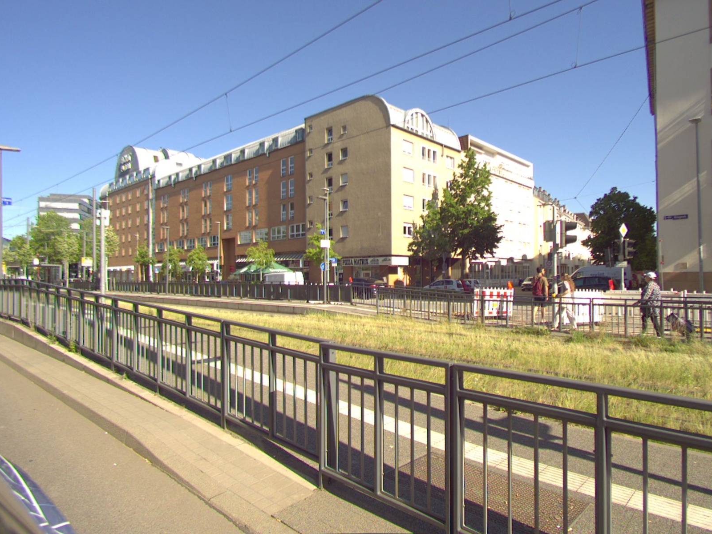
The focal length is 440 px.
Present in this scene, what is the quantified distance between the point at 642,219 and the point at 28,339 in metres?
57.1

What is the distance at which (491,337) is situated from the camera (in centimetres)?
1056

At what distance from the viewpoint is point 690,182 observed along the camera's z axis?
19.6 metres

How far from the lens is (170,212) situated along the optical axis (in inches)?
3104

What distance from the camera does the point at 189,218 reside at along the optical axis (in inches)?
2903

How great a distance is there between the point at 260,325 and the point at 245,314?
15.4 feet

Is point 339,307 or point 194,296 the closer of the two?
point 339,307

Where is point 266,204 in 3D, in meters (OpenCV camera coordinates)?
(-11.57, -7.87, 58.46)

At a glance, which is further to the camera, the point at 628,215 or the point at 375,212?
the point at 628,215

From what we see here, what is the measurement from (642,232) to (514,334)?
47.1 meters

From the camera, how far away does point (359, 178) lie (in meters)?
45.8

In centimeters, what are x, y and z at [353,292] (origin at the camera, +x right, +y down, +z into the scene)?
(-11, 103, 1847)

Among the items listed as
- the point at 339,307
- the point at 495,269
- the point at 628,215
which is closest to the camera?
the point at 339,307

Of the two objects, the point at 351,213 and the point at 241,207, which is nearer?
the point at 351,213

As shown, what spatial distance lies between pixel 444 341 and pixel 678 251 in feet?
54.0

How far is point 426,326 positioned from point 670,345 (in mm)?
5916

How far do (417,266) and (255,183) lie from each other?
88.8 feet

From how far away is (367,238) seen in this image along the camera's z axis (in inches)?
1768

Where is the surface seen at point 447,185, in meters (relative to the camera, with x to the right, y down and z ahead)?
(10.51, -9.08, 50.37)

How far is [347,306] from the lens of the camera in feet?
61.4

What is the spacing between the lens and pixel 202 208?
70.9 metres

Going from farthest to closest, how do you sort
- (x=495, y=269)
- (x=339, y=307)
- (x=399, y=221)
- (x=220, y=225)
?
1. (x=220, y=225)
2. (x=495, y=269)
3. (x=399, y=221)
4. (x=339, y=307)

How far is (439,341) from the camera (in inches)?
402
